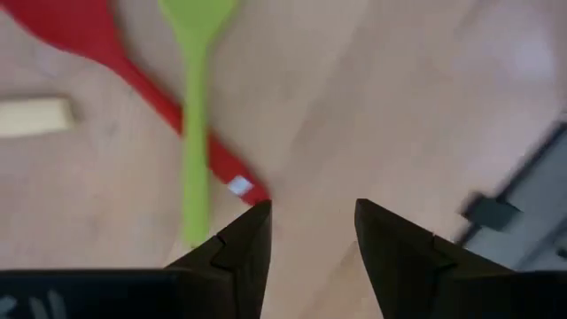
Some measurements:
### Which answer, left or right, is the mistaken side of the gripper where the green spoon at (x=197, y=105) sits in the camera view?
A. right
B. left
A.

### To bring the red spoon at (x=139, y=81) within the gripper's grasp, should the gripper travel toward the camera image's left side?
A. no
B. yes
B.

